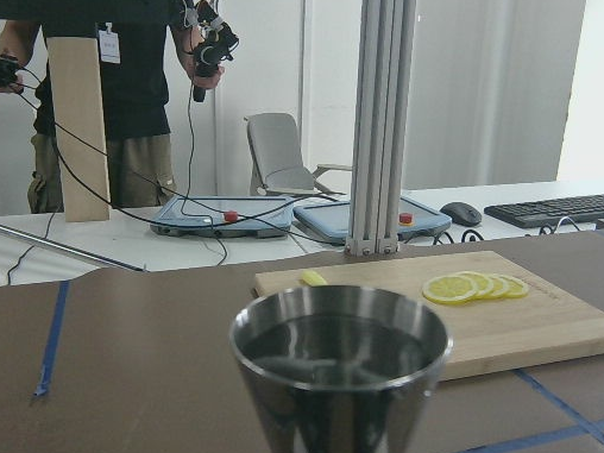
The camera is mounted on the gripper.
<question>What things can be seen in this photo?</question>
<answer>There is a metal cup, a wooden board with yellow citrus slices, blue trays, a computer mouse, a keyboard, a chair, a metal post, cables, blue tape and a person standing at the back.</answer>
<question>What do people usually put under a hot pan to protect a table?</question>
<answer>A trivet or heatproof mat</answer>
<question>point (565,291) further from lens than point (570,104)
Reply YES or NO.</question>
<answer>NO</answer>
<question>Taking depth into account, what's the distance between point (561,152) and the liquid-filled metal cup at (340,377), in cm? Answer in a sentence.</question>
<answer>The direct distance between point (561,152) and the liquid-filled metal cup at (340,377) works out to 247 cm.</answer>
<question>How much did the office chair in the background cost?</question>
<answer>The photo can't show what the chair cost, so I can't tell.</answer>
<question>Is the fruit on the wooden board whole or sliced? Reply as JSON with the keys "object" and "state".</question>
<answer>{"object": "fruit", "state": "sliced"}</answer>
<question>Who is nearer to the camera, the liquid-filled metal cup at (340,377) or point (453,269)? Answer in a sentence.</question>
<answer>Between the liquid-filled metal cup at (340,377) and point (453,269), the one closer to the camera is the liquid-filled metal cup at (340,377).</answer>
